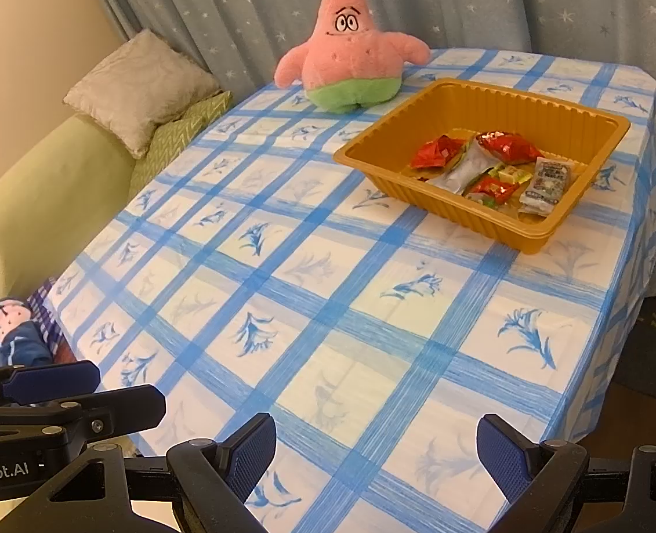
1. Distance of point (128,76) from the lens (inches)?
It's roughly 53.4 inches from the lens.
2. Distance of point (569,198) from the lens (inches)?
It's roughly 12.8 inches from the lens.
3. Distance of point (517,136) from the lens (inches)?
It's roughly 18.1 inches from the lens.
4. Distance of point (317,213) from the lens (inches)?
It's roughly 21.4 inches from the lens.
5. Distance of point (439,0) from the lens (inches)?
It's roughly 33.2 inches from the lens.
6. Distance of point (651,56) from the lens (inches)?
It's roughly 22.2 inches from the lens.
